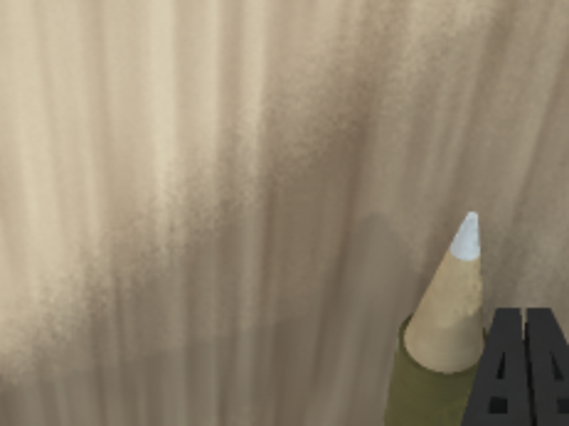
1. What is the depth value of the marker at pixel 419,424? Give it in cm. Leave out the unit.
15.0
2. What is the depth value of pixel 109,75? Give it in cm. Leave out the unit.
13.5
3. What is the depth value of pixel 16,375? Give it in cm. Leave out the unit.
18.9
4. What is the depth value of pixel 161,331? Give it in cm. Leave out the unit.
17.2
